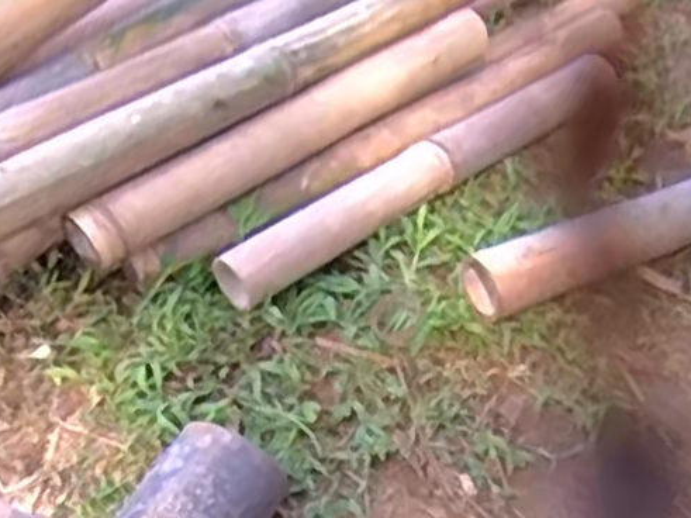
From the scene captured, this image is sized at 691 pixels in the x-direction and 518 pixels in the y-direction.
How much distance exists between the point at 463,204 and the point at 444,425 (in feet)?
1.053

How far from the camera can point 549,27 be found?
1.301 m

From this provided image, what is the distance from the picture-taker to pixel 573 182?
1.210 metres

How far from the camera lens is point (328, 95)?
1080 mm

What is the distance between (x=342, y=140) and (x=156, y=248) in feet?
0.850

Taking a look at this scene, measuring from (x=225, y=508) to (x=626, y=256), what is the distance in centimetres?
55.9

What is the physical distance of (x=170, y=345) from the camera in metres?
0.951

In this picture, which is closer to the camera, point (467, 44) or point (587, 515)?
point (587, 515)

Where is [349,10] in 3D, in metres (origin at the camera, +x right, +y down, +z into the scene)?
(0.005, -0.293, 1.102)

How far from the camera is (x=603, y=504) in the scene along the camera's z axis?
0.847 meters

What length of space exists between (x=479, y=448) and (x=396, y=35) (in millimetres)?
539

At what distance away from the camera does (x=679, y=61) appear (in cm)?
140.6

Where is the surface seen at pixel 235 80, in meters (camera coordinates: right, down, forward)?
(-0.118, -0.192, 1.011)

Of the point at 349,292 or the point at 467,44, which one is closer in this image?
the point at 349,292

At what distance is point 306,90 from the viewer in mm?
1063

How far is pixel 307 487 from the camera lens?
85.2 centimetres

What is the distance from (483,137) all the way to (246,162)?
0.294m

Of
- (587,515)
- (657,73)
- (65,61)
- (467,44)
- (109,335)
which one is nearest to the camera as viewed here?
(587,515)

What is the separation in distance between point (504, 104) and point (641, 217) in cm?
22.8

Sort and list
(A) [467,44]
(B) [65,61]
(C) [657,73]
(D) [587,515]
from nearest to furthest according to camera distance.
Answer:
(D) [587,515], (B) [65,61], (A) [467,44], (C) [657,73]

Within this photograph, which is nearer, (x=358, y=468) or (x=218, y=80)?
(x=358, y=468)

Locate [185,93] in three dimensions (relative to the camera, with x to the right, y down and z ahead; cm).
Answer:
(-16.9, -17.4, 98.6)

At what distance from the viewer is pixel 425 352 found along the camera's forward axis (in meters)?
0.952
